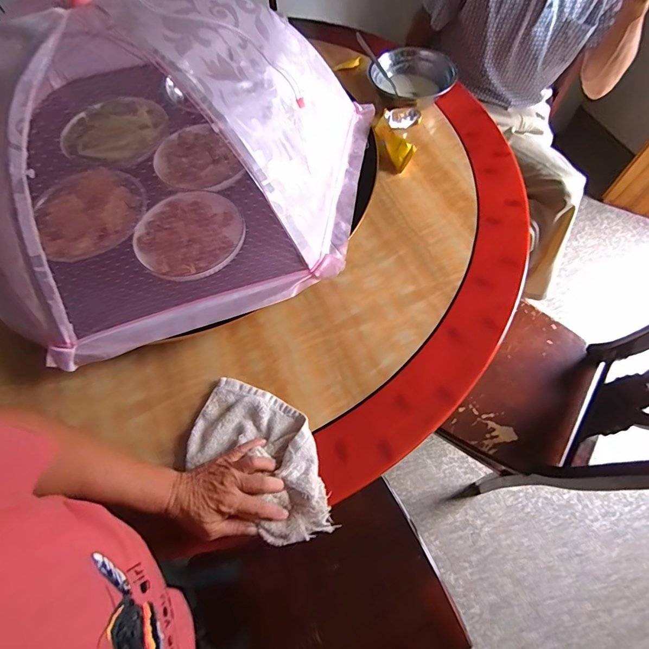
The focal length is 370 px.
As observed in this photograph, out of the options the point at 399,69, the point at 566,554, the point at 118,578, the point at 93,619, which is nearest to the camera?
the point at 93,619

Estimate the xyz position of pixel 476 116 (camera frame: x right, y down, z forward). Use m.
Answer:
(0.326, -0.445, 0.799)

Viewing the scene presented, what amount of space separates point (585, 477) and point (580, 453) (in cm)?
8.5

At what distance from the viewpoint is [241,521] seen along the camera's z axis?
1.449 ft

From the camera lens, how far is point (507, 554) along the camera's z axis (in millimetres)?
1086

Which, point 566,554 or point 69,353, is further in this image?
point 566,554

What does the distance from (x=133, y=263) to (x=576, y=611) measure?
1382 mm

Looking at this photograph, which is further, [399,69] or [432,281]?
[399,69]

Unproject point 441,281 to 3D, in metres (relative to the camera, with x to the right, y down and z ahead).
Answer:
(0.193, -0.070, 0.613)

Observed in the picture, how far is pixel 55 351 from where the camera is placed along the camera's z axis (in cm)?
53.4

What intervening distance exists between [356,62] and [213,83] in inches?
22.00

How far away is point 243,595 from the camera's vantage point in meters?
0.714

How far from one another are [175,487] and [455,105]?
35.11 inches

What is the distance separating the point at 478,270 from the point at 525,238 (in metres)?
0.114

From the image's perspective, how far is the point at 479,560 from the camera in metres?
1.081

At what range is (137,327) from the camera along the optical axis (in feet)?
1.782

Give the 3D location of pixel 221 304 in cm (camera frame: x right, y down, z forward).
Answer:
(-15.3, -3.0, 55.3)

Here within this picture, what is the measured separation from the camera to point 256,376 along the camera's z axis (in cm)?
55.5

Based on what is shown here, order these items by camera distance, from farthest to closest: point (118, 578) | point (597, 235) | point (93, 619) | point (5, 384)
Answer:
point (597, 235)
point (5, 384)
point (118, 578)
point (93, 619)

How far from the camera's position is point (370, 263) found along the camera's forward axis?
638 mm

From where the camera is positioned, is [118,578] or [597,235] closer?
[118,578]

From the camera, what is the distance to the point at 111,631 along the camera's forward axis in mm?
229

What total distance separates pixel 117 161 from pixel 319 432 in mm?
596
